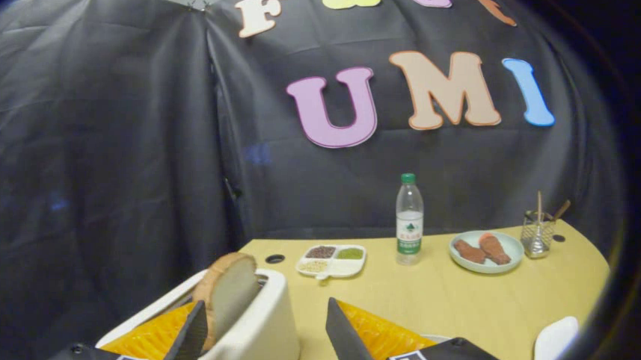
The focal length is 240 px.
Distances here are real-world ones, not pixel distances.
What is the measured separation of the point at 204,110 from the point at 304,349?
91.2 cm

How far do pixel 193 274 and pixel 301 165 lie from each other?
0.593 m

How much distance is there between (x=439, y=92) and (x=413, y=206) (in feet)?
1.682

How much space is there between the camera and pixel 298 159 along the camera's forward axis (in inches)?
35.61

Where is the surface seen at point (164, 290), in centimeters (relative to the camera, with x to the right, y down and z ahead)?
(-47.1, 38.8, 56.7)

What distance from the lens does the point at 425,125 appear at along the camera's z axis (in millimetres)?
772

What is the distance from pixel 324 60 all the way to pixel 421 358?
967 millimetres

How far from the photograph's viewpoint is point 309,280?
20.01 inches

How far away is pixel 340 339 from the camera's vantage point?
102 mm

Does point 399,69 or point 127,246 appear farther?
point 399,69

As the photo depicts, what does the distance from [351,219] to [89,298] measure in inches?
35.73

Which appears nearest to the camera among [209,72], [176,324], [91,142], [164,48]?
[176,324]

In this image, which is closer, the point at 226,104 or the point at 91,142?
the point at 91,142

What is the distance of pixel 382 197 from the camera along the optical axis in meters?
0.848

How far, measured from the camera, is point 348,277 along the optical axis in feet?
1.671

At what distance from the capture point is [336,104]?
33.35 inches

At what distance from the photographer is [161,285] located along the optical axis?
0.566m

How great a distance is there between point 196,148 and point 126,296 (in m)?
0.618

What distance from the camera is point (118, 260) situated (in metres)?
0.469

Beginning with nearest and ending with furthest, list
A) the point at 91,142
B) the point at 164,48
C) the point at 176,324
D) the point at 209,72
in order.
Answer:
the point at 176,324 → the point at 91,142 → the point at 164,48 → the point at 209,72

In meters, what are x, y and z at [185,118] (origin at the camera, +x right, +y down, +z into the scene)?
(-0.470, -0.275, 0.771)

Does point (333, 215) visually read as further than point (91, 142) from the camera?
Yes

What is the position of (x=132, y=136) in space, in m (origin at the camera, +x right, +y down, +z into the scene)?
(-0.555, -0.178, 0.576)
